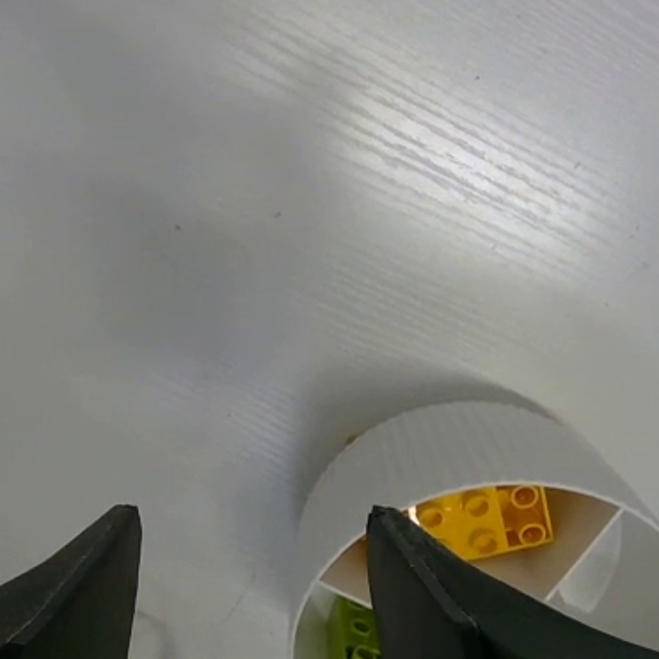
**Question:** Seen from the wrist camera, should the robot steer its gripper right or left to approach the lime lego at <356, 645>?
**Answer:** Right.

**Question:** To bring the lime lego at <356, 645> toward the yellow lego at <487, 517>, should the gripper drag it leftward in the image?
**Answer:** No.

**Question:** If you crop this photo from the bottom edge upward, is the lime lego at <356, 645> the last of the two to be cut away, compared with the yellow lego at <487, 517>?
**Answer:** No.

